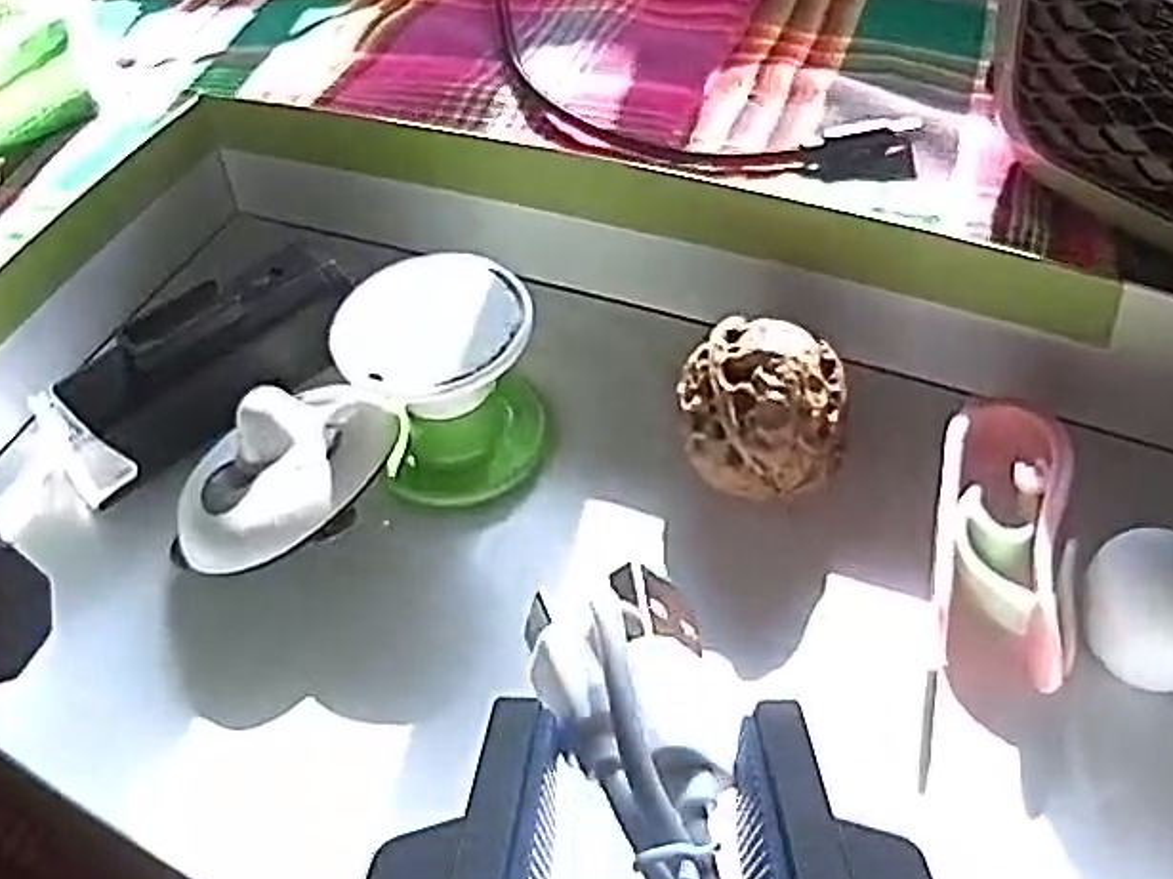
The camera depth at the pink plastic clip at (1006, 555) is 6.8in.
Side to side, the width of the light tan carved walnut at (767, 403) is about 1.1in.
